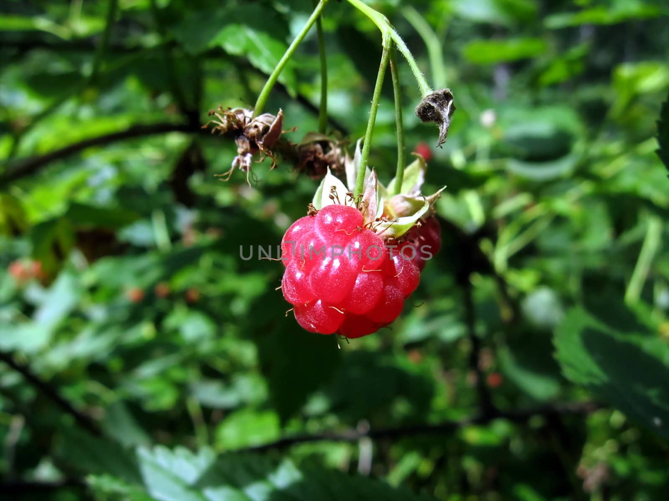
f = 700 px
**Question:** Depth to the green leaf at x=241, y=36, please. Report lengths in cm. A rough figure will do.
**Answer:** Approx. 10 centimetres.

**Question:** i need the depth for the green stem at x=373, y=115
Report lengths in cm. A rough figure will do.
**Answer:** Approx. 8 centimetres.

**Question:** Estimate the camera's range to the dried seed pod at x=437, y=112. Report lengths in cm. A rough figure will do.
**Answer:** Approx. 8 centimetres.

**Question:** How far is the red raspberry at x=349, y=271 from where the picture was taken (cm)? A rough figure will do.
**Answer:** Approx. 8 centimetres.

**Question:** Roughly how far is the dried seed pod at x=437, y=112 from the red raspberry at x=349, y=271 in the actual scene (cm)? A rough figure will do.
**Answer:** Approx. 2 centimetres.

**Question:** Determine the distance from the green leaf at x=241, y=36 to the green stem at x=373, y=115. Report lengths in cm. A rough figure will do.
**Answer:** Approx. 3 centimetres.

